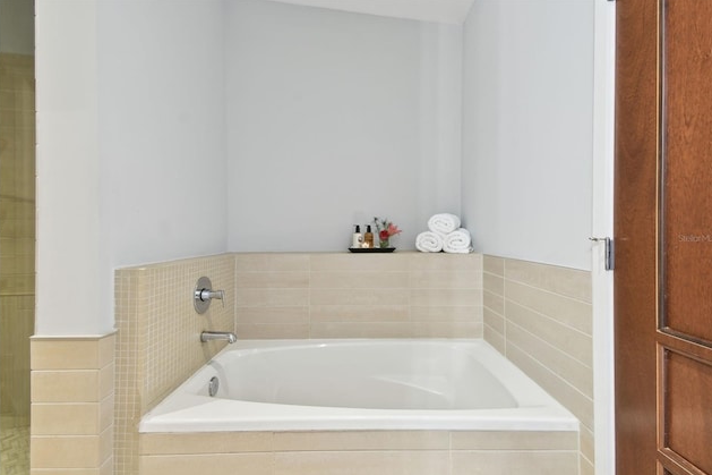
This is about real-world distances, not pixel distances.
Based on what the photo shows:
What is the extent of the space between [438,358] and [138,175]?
5.20 ft

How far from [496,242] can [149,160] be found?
59.8 inches

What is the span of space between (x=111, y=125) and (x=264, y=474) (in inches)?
45.4

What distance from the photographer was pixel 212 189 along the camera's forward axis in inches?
89.8

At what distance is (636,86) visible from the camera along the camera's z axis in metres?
1.02

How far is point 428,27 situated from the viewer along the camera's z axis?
8.58ft

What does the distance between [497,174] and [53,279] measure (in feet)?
5.73

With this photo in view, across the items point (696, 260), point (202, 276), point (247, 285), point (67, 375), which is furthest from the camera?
point (247, 285)

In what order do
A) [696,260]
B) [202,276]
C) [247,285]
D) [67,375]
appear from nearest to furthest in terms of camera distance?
[696,260] < [67,375] < [202,276] < [247,285]

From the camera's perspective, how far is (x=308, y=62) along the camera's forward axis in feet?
8.52

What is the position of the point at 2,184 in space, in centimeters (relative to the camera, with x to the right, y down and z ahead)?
(-111, -17, 136)

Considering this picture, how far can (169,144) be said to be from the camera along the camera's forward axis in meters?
1.76

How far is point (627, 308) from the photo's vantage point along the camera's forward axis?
1.06 metres

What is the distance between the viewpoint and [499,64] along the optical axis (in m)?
1.97

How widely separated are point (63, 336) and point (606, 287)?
150cm

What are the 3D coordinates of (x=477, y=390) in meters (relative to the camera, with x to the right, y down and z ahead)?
(0.53, 0.66, 1.87)

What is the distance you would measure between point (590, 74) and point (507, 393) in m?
1.08

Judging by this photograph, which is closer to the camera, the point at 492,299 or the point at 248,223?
the point at 492,299

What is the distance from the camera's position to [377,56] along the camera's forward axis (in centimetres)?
261

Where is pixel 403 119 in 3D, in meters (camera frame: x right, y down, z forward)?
(0.29, -0.71, 2.62)

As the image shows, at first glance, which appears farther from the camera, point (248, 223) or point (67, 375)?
point (248, 223)

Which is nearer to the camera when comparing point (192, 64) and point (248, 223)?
point (192, 64)

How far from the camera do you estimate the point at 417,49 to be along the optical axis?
8.60ft
